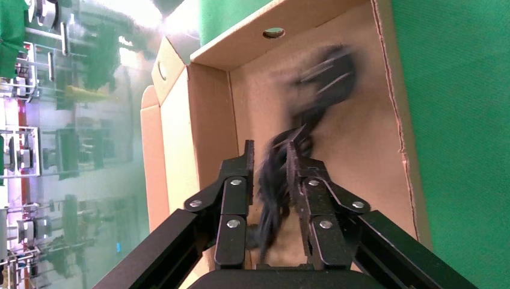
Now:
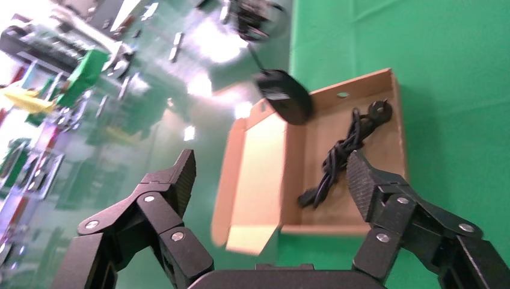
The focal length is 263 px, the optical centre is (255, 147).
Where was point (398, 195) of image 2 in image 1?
on the gripper
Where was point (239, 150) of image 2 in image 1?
[158, 139]
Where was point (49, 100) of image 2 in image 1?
out of view
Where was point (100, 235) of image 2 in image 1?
on the gripper
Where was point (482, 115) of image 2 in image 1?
out of view
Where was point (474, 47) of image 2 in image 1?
out of view
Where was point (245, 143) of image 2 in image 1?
[161, 128]
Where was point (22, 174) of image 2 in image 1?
[7, 157]
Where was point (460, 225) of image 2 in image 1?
on the gripper
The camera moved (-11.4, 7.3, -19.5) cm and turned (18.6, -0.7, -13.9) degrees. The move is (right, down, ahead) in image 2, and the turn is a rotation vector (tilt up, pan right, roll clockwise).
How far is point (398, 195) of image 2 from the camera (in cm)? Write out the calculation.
Match in image 1: it moves with the camera, so can't triangulate
Estimated depth ≈ 11.3 cm
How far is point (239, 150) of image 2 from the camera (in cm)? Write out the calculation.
Match in image 1: (158, 139)
Lens distortion: small
Corrected for the turn = (158, 139) rotated by (-18.6, 0.7, 13.9) degrees = (153, 202)
Disparity in x = 153 − 239 = -86 px
Pixels from centre = 153 − 255 = -102 px
Depth = (focal length × move right − pixels from centre × move ahead) ÷ disparity = (263 × (-11.4) − (-102) × (-19.5)) ÷ (-86) = (-2998.2 − 1989) ÷ (-86) = -4987.2 ÷ (-86) = 58.0 cm
